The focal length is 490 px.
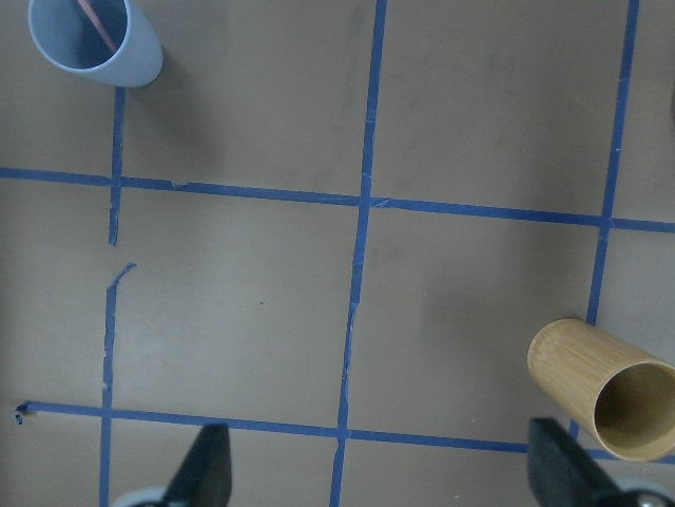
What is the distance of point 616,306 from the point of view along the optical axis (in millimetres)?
492

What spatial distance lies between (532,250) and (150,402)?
1.381 feet

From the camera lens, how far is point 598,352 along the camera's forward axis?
402 mm

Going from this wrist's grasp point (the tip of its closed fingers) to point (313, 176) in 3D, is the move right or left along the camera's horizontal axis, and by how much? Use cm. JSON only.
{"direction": "left", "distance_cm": 4.0}

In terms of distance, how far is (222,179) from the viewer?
48.1 centimetres

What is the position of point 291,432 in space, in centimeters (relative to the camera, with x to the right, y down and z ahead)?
(-5.4, 19.0, 50.9)

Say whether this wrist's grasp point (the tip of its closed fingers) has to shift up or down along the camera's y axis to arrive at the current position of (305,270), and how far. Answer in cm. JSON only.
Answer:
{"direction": "up", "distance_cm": 3.9}

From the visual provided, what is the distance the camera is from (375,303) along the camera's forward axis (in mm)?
494

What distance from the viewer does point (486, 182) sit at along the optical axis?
0.480 meters

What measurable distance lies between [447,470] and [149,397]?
0.321 meters

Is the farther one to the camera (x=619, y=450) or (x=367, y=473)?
(x=367, y=473)

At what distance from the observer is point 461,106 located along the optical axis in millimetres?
472

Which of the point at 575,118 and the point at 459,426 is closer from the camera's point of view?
the point at 575,118

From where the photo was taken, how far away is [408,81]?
46.9cm

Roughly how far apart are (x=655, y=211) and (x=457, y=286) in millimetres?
209

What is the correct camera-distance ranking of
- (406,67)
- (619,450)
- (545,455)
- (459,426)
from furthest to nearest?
(459,426)
(406,67)
(619,450)
(545,455)

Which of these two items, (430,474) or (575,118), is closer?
(575,118)

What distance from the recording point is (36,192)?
19.08 inches

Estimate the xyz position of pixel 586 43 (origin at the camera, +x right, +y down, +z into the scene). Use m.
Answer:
(0.232, -0.197, 0.464)

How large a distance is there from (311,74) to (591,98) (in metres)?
0.271

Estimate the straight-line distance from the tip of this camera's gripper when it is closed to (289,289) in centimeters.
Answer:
34.0

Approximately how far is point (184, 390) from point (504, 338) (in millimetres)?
334

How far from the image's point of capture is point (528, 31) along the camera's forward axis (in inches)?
18.23

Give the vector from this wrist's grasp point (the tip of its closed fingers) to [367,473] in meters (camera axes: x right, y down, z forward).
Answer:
(0.014, 0.175, 0.354)

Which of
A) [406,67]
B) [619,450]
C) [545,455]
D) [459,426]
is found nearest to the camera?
[545,455]

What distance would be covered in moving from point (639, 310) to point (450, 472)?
256 mm

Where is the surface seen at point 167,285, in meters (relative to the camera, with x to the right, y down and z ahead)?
(-0.179, 0.036, 0.494)
